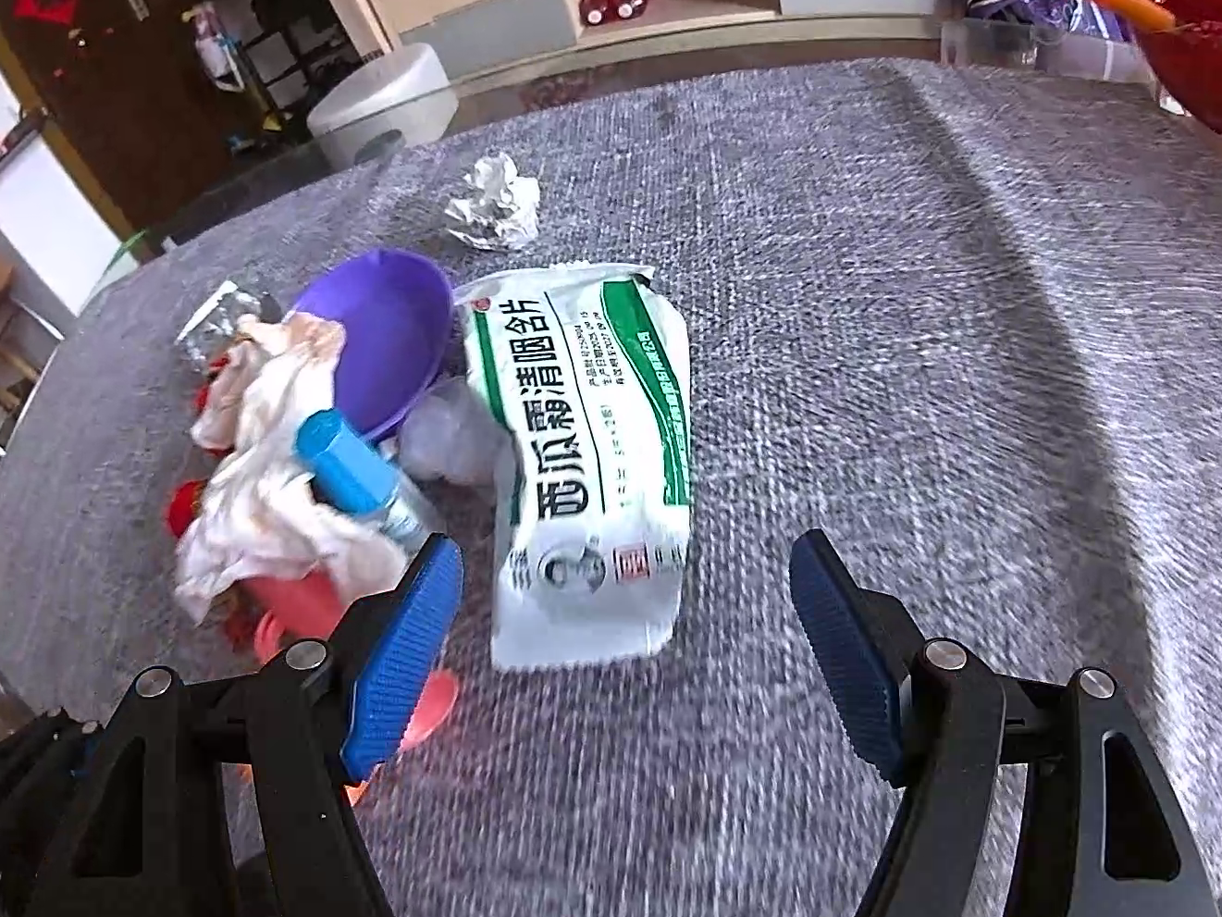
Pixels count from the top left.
Give me the width of the white-green medicine packet at pixel (588, 458), please. 0.048 m
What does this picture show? A black gripper with blue pads is over a grey cloth-covered surface holding a white and green packet with Chinese writing, a purple bowl, a blue-capped item, crumpled tissue and other small clutter.
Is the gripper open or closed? It is open.
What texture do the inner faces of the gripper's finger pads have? The blue pads have a finely ridged, bumpy texture.
Guess how far the crumpled paper ball at pixel (496, 203) is from the lens. 0.217 m
distance from camera to the white-green medicine packet at pixel (588, 458)? 0.131 m
